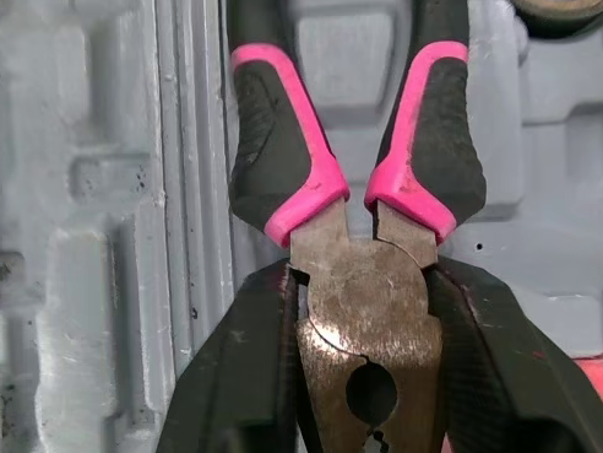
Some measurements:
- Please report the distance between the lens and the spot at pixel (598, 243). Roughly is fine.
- 12 centimeters
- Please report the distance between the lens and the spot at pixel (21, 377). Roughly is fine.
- 13 centimeters
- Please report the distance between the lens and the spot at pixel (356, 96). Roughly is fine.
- 13 centimeters
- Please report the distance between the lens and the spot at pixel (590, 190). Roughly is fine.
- 12 centimeters
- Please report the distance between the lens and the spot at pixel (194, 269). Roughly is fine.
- 12 centimeters
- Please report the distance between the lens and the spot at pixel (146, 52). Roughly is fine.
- 12 centimeters
